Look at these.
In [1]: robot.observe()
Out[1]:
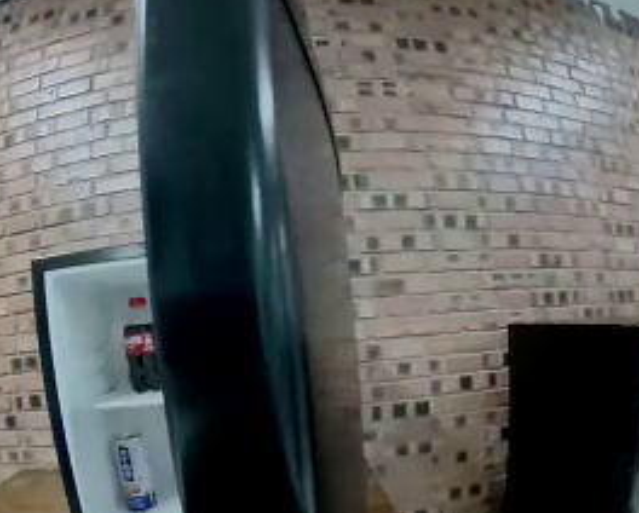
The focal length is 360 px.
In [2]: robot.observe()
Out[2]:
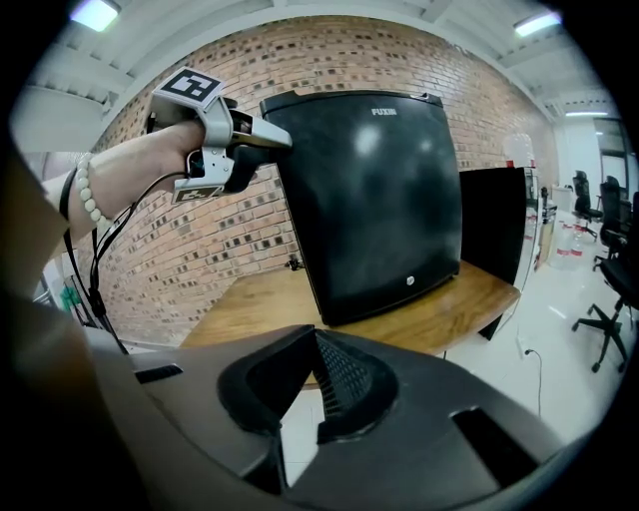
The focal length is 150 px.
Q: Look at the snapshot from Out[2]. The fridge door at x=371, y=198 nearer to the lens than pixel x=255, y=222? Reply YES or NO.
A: YES
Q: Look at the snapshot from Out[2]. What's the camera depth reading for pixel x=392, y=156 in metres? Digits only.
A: 0.232
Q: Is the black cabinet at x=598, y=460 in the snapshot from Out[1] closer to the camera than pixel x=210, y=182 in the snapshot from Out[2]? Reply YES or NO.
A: NO
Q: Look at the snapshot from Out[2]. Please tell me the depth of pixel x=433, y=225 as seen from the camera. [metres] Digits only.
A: 0.281
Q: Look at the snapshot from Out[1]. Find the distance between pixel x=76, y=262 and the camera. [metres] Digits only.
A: 0.451
